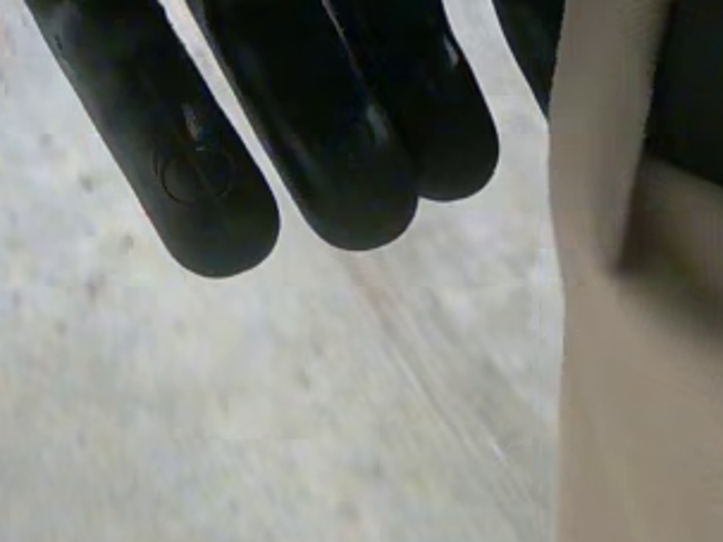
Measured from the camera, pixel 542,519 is 23.6 inches away.
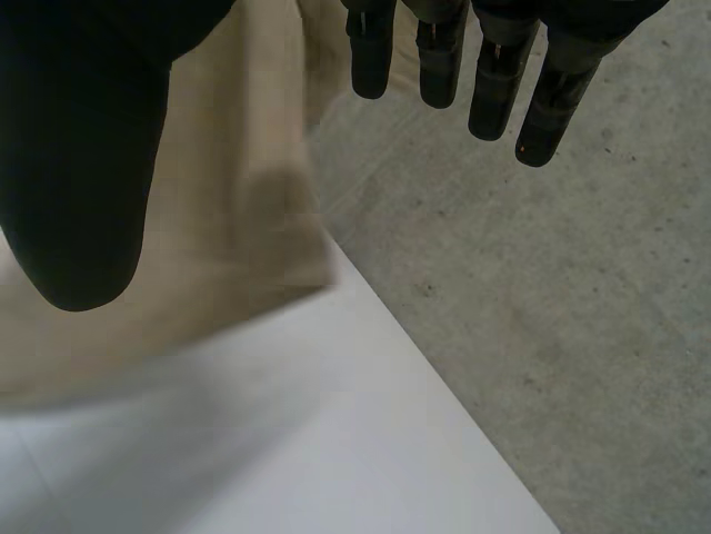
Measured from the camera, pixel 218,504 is 11.7 inches away.
